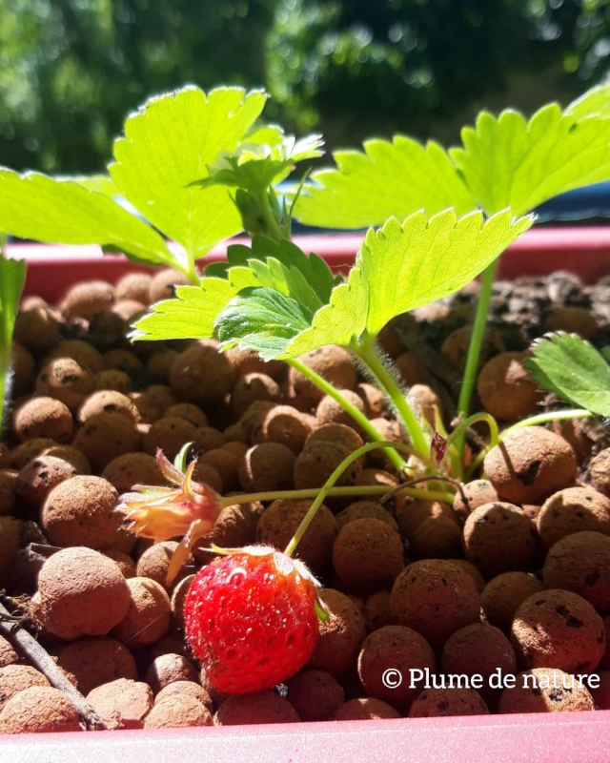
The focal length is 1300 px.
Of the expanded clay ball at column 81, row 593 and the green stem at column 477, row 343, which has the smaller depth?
The expanded clay ball.
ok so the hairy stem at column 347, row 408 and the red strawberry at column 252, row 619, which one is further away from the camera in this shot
The hairy stem.
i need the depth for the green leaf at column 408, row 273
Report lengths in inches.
8.5 inches.
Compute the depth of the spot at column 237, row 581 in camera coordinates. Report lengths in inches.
7.9 inches.
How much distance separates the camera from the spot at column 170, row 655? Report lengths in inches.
8.3 inches.
